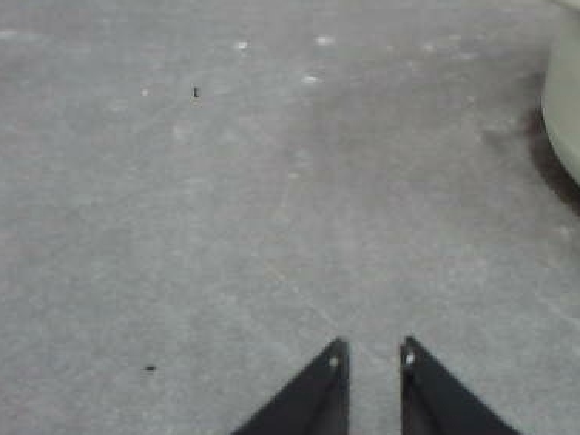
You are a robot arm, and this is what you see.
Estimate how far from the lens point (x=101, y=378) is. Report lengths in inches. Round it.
Roughly 11 inches.
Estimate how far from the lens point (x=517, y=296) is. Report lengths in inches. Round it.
Roughly 11 inches.
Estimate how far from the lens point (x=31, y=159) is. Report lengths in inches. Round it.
Roughly 16 inches.
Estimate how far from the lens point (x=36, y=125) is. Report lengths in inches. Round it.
Roughly 18 inches.
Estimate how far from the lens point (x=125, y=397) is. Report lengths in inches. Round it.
Roughly 10 inches.
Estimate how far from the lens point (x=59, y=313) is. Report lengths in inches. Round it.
Roughly 12 inches.
